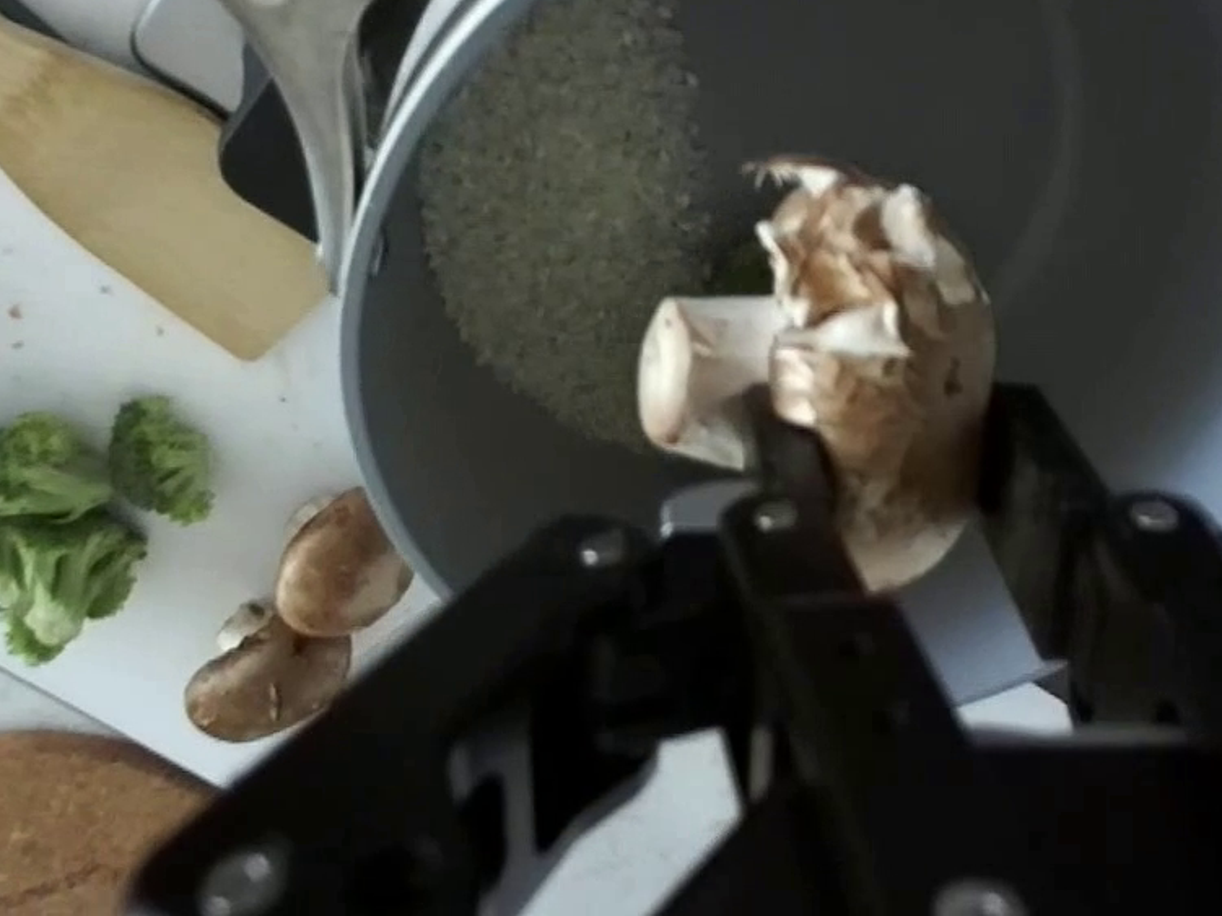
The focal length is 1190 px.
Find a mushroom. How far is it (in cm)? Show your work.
Position in the image: (269, 682)
Endpoints: (241, 741), (290, 628)
Span in the image = sqrt((290 - 241)**2 + (741 - 628)**2) = 123 px
Real span ~ 4.3 cm
Depth = focal length * real span / span in the image = 1190 * 4.3 / 123 = 41.6 cm
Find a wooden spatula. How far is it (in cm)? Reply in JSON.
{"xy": [103, 145], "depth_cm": 33.3}
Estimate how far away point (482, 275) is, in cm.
30.8
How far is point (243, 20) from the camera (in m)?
0.190
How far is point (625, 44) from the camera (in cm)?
28.1
